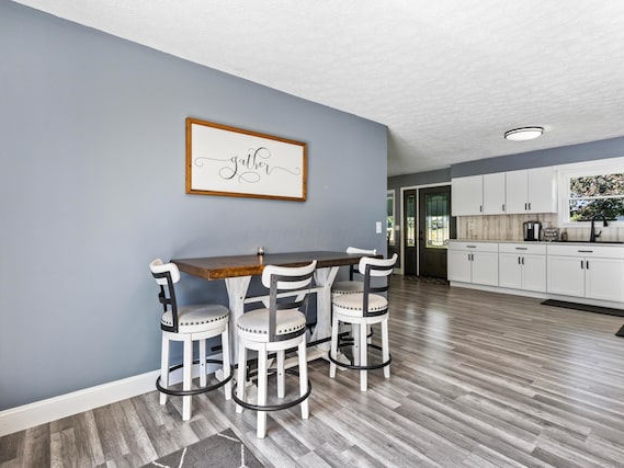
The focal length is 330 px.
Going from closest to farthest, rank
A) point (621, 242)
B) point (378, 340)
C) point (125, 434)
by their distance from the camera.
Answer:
point (125, 434), point (378, 340), point (621, 242)

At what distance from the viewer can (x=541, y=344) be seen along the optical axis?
10.8 feet

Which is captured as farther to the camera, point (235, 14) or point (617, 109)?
point (617, 109)

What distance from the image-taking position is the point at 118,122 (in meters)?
2.29

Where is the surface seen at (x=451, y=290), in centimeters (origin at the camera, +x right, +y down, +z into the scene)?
(249, 102, 593)

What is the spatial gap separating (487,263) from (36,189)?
6109 mm

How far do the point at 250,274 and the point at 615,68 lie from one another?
327 cm

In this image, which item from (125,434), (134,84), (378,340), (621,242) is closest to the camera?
(125,434)

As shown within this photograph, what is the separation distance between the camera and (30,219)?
1.99 metres

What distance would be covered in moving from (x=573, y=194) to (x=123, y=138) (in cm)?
618

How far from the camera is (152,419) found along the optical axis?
206cm

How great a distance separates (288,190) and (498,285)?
4409 millimetres

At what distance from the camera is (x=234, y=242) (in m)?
2.83

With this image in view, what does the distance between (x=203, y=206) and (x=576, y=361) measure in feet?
11.3

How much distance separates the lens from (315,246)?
343 cm

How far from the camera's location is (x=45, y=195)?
6.66 ft

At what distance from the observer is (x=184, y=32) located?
221 centimetres

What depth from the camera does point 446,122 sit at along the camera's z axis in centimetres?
401

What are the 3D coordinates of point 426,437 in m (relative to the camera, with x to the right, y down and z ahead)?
(0.64, 1.15, 1.87)

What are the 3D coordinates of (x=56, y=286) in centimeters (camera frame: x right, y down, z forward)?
(-159, 33, 207)

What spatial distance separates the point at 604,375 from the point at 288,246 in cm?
279

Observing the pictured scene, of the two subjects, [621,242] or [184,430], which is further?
[621,242]

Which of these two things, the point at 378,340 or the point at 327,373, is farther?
the point at 378,340
